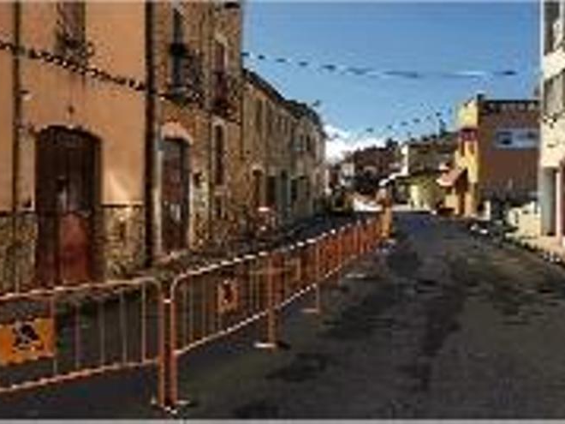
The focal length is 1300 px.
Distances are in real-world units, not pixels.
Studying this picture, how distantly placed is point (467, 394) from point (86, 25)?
43.5 ft

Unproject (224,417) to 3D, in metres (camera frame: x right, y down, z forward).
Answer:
(-0.46, 1.62, 10.29)

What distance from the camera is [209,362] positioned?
13064mm

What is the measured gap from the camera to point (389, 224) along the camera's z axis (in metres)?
48.1

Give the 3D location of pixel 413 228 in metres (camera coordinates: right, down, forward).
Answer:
(5.65, 0.70, 56.59)

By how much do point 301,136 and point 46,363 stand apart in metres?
56.5

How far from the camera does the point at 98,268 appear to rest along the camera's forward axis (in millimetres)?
23625

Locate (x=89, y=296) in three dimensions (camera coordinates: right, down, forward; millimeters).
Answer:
(-2670, 1172, 18021)

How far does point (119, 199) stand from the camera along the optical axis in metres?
25.0

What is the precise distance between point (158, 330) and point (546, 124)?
35.2 meters

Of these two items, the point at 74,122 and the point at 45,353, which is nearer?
the point at 45,353

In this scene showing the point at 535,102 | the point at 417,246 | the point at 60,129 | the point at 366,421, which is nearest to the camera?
the point at 366,421

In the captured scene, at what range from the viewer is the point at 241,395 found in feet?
37.1

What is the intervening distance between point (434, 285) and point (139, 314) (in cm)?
921

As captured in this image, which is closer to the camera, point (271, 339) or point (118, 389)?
point (118, 389)

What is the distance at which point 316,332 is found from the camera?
16.0m

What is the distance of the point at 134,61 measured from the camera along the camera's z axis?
26.2m

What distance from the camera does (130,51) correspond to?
85.0 feet

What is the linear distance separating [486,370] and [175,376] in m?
3.61

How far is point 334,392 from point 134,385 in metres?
1.77

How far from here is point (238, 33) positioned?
3977 centimetres

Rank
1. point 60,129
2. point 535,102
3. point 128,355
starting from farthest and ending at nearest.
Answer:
1. point 535,102
2. point 60,129
3. point 128,355

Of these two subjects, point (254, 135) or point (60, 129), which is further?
point (254, 135)
